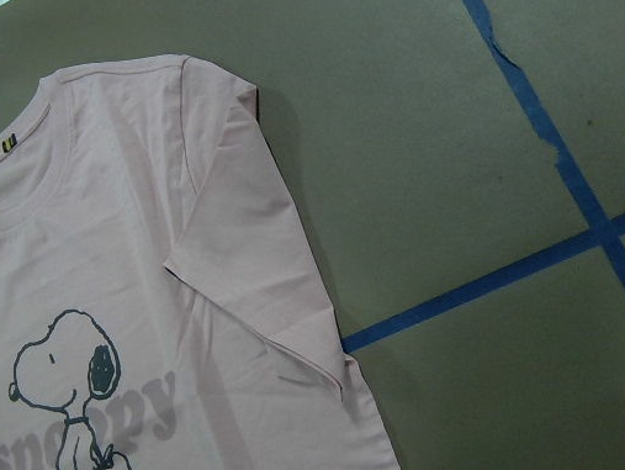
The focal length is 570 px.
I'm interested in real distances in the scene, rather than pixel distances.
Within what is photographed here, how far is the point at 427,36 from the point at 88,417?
0.372 metres

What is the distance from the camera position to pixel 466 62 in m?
0.352

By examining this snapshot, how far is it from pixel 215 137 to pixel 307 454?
229 mm

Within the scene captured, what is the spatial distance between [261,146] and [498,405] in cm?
22.3

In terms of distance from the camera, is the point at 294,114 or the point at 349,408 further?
the point at 294,114

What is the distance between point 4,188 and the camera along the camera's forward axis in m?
0.495

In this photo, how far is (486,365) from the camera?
33.4 centimetres

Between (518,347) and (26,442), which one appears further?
(26,442)

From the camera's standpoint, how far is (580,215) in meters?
0.322

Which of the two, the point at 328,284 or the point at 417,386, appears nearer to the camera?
the point at 417,386

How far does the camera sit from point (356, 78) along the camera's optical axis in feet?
1.240

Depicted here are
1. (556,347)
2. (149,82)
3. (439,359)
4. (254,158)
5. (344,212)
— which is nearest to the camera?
(556,347)

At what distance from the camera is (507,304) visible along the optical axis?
332mm

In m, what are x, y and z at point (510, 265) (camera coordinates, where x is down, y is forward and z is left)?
(0.018, 0.333, -0.114)

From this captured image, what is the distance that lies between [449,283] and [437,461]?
0.105 metres

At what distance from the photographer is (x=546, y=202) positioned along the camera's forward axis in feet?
1.078

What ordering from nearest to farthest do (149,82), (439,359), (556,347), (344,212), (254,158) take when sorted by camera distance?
(556,347) → (439,359) → (344,212) → (254,158) → (149,82)

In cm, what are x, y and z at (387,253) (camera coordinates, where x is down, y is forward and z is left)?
(1.2, 36.1, -4.7)

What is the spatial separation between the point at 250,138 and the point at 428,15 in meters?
0.141

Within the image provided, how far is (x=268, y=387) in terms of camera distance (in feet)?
1.259

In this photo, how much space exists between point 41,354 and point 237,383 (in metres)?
0.187

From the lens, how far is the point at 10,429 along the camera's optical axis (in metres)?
0.469

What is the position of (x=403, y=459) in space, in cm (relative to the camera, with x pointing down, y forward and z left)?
(13.5, 34.8, -5.5)
